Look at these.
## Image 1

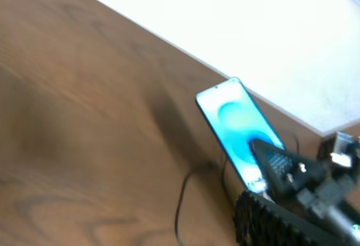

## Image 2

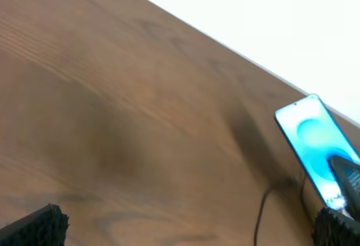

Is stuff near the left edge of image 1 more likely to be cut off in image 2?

no

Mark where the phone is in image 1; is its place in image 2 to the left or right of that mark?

right

